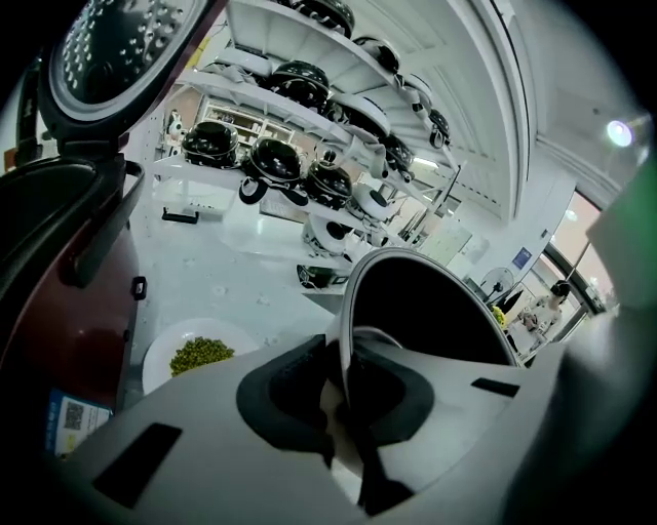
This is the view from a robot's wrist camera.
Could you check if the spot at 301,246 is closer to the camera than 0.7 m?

no

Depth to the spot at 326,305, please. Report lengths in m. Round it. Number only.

1.4

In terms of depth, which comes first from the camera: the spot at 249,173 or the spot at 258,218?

spot at 249,173

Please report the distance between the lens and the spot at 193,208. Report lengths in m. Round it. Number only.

0.5

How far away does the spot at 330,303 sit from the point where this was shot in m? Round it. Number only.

1.4

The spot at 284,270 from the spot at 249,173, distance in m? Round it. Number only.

1.1

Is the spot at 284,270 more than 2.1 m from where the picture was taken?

no

